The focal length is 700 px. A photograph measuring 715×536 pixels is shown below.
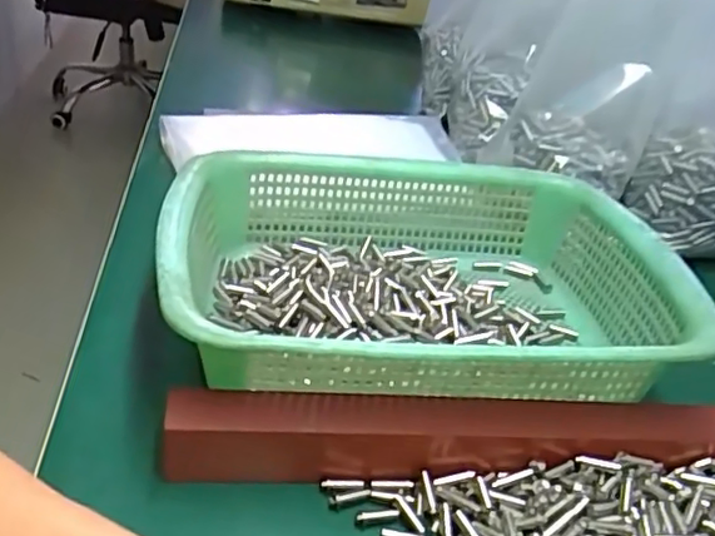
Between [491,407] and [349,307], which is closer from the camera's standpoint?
[491,407]

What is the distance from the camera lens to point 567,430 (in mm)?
350

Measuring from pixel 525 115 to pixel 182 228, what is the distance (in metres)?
0.354

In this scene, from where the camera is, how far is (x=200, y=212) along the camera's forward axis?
1.487 feet

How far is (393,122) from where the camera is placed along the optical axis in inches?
27.57

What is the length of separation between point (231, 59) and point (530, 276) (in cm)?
78.2

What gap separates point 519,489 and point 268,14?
893 mm

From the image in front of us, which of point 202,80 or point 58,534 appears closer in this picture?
point 58,534

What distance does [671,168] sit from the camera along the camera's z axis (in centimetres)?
58.1

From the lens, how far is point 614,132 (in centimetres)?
60.4

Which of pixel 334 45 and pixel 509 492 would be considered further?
pixel 334 45

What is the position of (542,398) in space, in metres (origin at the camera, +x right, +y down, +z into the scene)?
(0.097, 0.069, 0.369)

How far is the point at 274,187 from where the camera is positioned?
19.36 inches

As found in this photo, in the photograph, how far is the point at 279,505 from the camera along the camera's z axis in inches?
13.22

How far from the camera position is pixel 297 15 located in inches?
42.94

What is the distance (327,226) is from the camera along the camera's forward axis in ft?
1.693

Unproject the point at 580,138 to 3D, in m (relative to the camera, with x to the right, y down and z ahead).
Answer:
(0.192, -0.112, 0.608)

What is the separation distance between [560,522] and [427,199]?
25.8 cm

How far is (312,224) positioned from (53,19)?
6.750 feet

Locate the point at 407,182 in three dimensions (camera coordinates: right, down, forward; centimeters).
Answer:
(3.6, -6.2, 50.8)

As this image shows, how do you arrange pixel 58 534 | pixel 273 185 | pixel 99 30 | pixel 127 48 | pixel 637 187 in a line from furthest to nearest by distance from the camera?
pixel 127 48 > pixel 99 30 > pixel 637 187 > pixel 273 185 > pixel 58 534

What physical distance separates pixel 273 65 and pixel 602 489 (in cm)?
93.0

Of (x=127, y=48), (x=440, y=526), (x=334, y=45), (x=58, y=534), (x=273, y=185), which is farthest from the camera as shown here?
(x=127, y=48)
